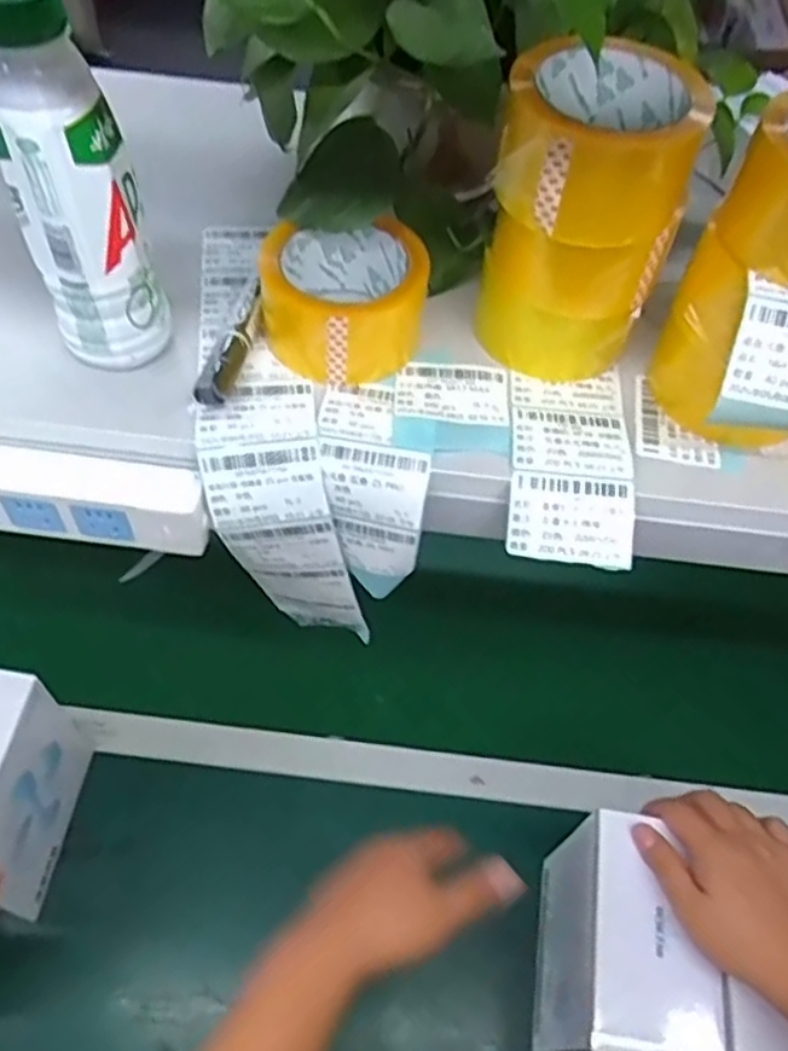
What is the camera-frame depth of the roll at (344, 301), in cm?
49.0
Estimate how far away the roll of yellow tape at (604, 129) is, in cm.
40.3
